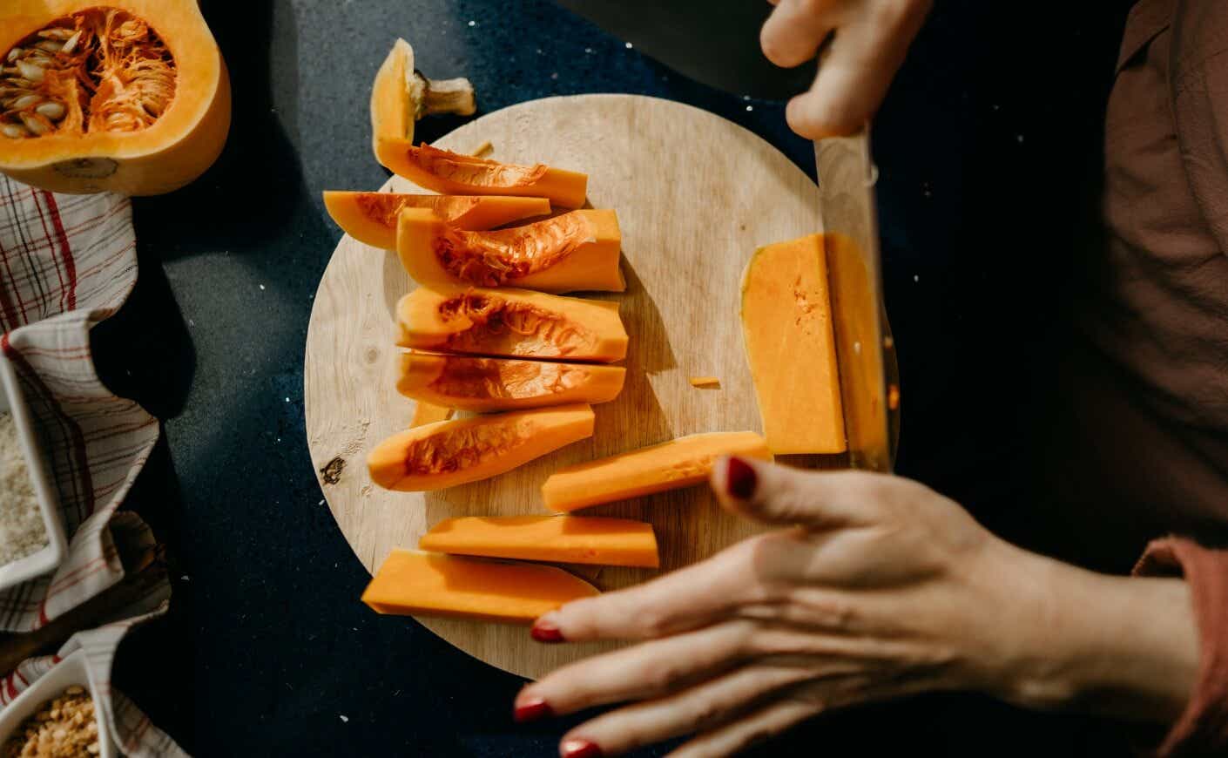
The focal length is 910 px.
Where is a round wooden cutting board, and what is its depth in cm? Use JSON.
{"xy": [664, 311], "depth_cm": 51.9}
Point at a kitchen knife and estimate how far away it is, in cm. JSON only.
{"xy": [859, 301], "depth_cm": 41.6}
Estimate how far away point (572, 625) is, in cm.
37.1
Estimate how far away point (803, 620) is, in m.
0.36
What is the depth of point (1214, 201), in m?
0.38
